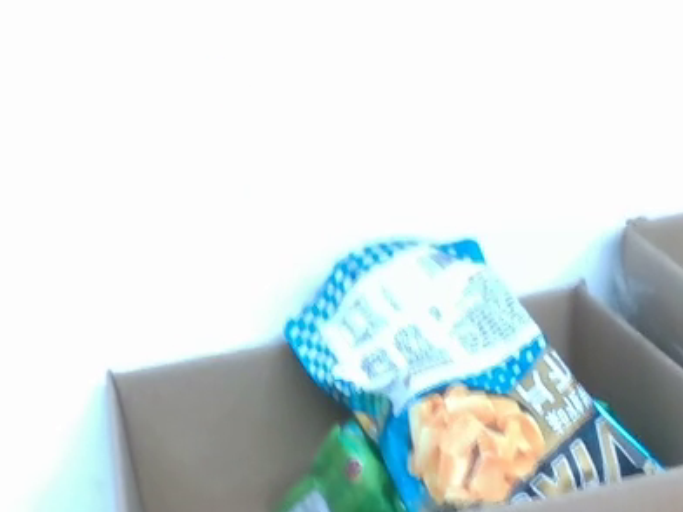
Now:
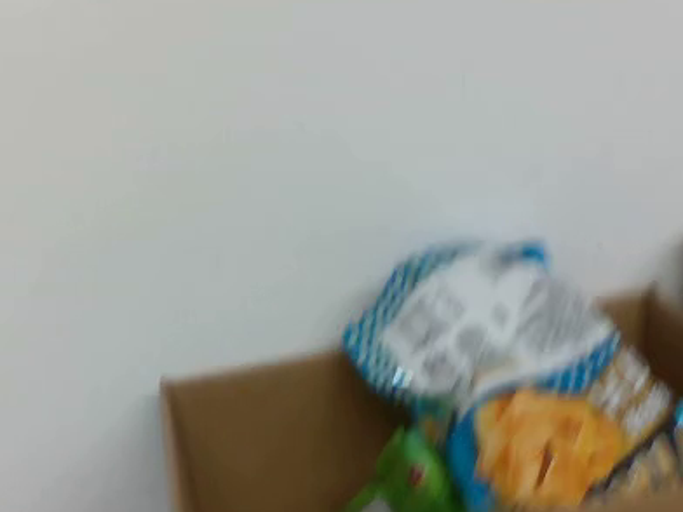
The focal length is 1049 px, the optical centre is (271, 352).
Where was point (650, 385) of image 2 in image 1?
[573, 385]
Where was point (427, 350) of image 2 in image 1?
[366, 347]
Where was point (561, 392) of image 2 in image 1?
[491, 391]
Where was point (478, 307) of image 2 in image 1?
[414, 305]
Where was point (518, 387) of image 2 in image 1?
[450, 385]
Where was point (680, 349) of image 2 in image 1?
[605, 346]
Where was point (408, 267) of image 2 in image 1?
[348, 263]
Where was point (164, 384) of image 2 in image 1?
[112, 378]
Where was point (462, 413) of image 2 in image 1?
[398, 409]
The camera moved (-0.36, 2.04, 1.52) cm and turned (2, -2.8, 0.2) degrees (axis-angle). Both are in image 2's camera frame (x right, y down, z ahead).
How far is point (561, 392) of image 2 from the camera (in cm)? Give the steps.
Same point in image 1: (491, 391)
Lens distortion: small
Corrected for the turn = (491, 391) rotated by (-2, 2.8, -0.2) degrees = (546, 428)
Disparity in y = 428 - 392 = 36 px
Pixels from centre = 428 - 352 = 76 px
Depth = (focal length * move down - pixels from centre * move ahead) / disparity = (1049 * 2.04 - 76 * 1.52) / 36 = (2139.96 - 115.52) / 36 = 2024.44 / 36 = 56.2 cm
